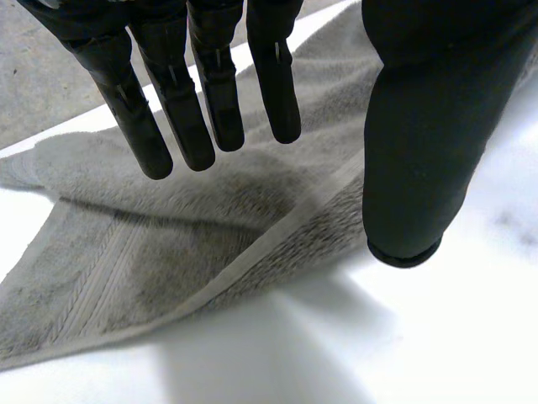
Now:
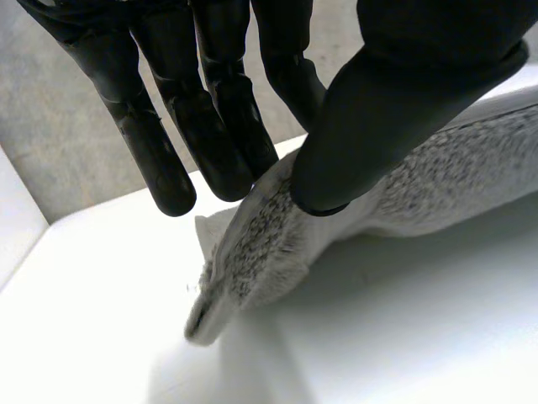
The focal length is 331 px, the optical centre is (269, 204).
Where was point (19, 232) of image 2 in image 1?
out of view
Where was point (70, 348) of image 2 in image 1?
out of view
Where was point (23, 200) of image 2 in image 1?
out of view
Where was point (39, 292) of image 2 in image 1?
out of view
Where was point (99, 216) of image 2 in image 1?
out of view
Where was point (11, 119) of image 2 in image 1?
out of view
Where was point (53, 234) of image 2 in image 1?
out of view
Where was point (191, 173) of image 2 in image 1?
[25, 140]
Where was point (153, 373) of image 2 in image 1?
out of view
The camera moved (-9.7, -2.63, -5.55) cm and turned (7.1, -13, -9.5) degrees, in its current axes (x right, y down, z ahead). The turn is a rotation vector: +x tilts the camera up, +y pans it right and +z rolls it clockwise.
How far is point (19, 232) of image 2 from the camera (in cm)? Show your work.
Match in image 1: out of view, so can't triangulate
Depth ~ 56.0 cm
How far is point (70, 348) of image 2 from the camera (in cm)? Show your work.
Match in image 1: out of view, so can't triangulate
Depth ~ 33.2 cm
